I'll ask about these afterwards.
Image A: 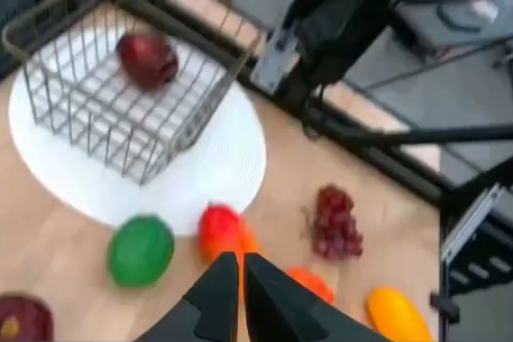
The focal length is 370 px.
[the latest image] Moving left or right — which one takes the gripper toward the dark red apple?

Left

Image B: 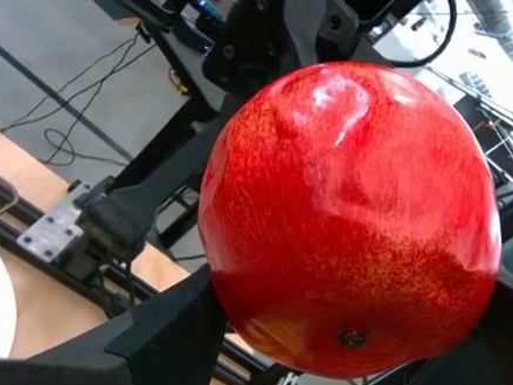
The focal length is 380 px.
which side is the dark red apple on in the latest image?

Right

